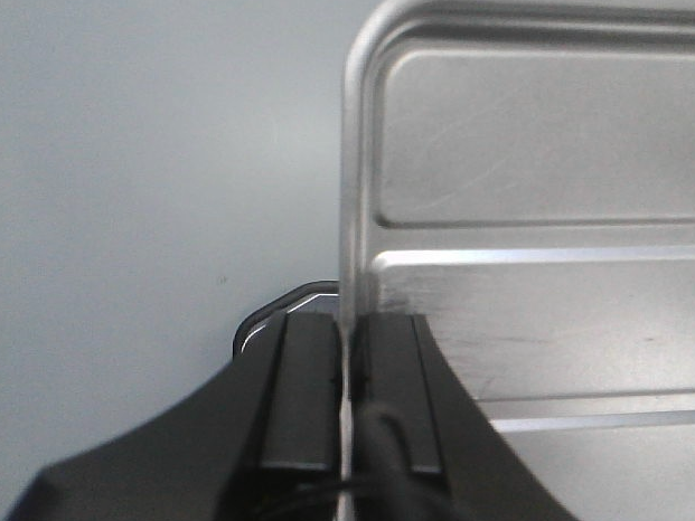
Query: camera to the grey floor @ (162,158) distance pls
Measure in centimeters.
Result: 87.4
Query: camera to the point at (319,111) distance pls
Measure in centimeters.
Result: 97.2
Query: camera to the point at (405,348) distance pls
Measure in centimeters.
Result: 10.4
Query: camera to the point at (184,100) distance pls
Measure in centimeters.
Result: 96.3
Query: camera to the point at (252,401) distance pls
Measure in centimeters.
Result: 8.5
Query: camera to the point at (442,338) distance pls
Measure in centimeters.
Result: 13.9
